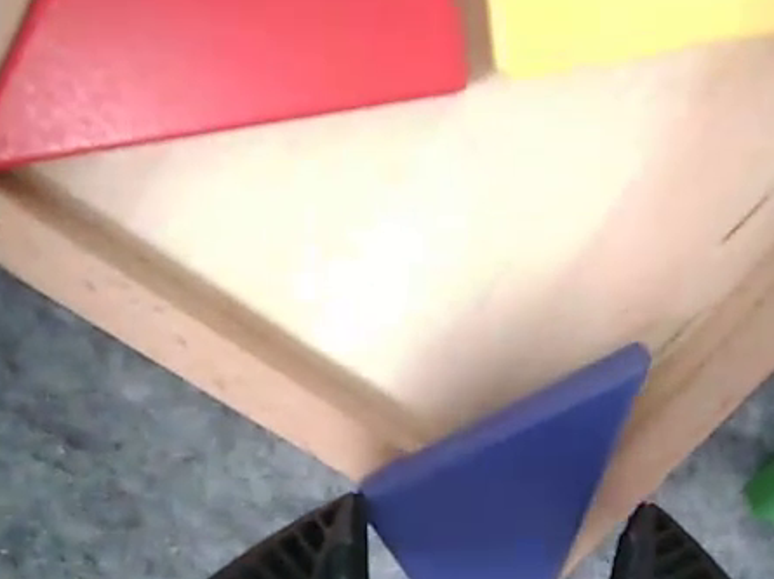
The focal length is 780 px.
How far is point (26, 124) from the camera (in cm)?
10.9
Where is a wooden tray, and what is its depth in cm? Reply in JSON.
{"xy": [364, 275], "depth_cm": 12.2}
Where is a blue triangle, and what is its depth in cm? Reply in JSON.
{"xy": [477, 513], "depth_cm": 11.9}
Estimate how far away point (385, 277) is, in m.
0.122
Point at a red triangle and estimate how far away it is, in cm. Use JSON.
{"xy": [120, 61], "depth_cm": 10.6}
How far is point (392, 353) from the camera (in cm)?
12.6
